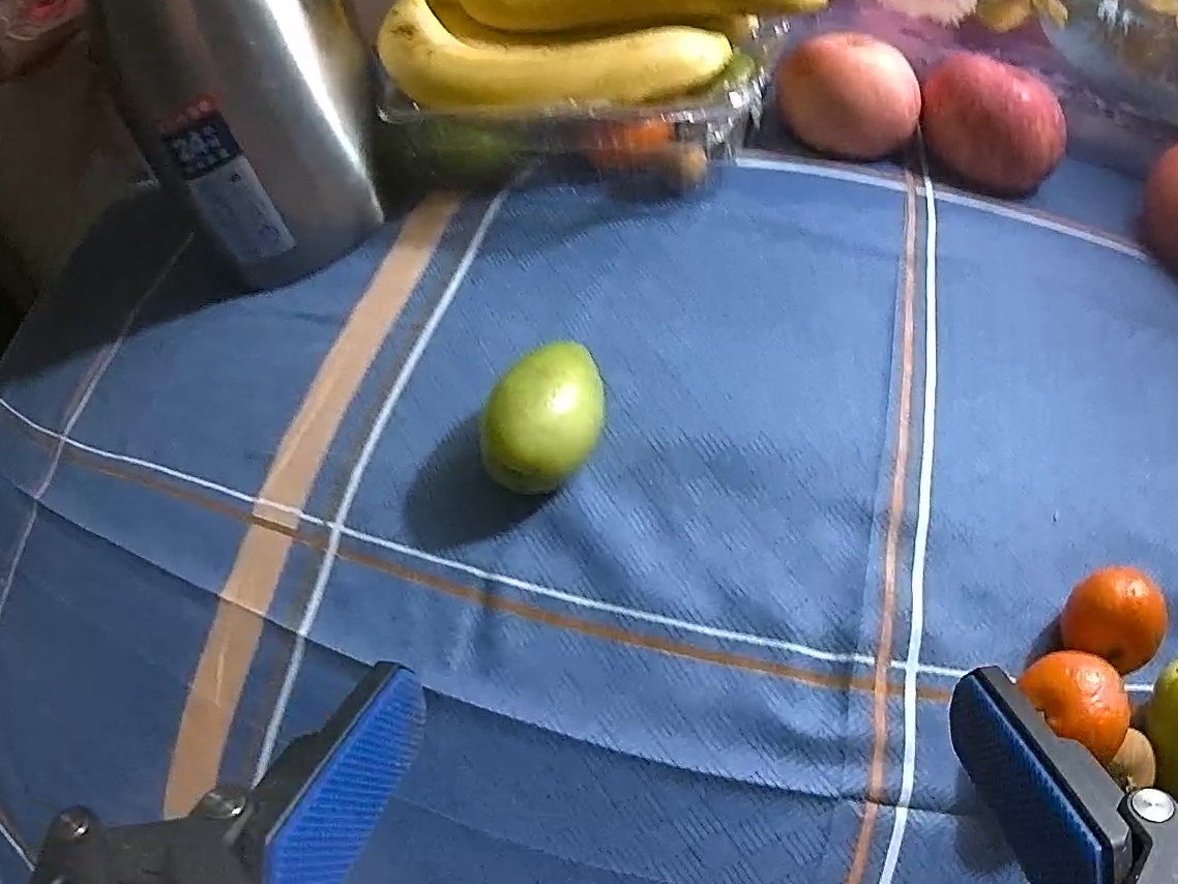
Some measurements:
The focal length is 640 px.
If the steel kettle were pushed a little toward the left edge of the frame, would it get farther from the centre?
yes
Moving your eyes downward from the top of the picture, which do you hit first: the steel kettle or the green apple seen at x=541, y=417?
the steel kettle
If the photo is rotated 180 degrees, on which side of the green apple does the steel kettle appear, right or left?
right
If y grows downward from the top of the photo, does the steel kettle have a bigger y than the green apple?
no
